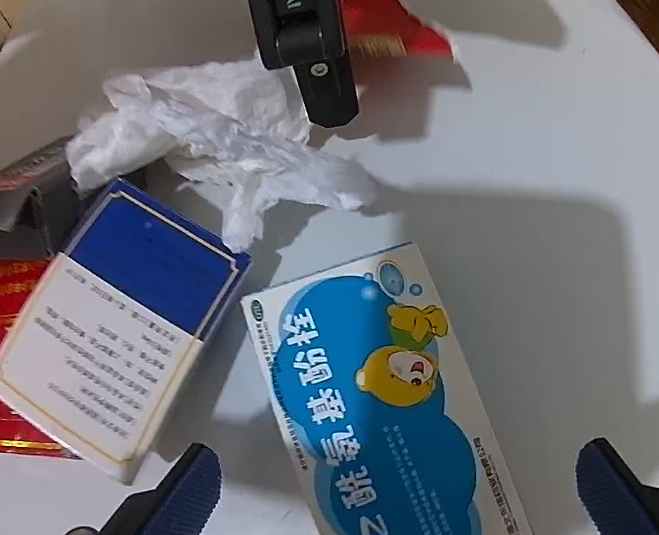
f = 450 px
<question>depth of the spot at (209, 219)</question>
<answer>From the viewpoint of this photo, the spot at (209, 219) is 17.7 cm away.</answer>
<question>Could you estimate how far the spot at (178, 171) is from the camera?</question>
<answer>From the lens, the spot at (178, 171) is about 17.3 cm away.</answer>
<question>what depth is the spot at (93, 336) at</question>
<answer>The distance from the camera to the spot at (93, 336) is 12.2 cm.</answer>
